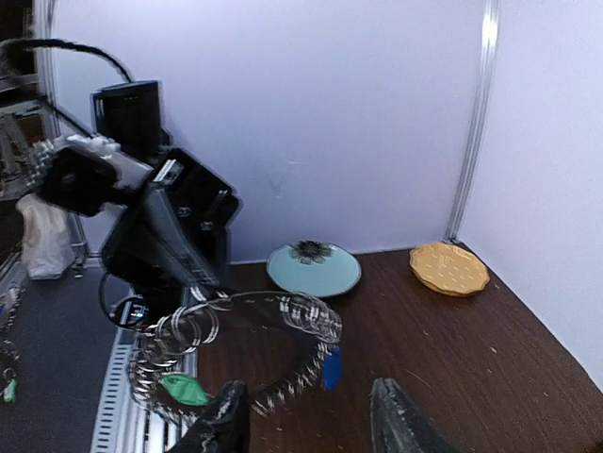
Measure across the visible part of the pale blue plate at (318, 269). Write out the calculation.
Physical size: about 20.2 cm
Edges: (268, 260), (360, 277)
Size in pixels = sqrt((360 - 268)^2 + (277 - 260)^2) = 94 px
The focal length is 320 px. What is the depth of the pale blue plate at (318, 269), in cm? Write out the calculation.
Distance from the camera = focal length * physical size / size in pixels = 320 * 20.2 / 94 = 68.8 cm
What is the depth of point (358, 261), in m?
0.741
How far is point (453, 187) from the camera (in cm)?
83.2
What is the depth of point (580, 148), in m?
0.453
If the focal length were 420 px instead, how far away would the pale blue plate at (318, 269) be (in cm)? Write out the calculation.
Distance from the camera = focal length * physical size / size in pixels = 420 * 20.2 / 94 = 90.3 cm
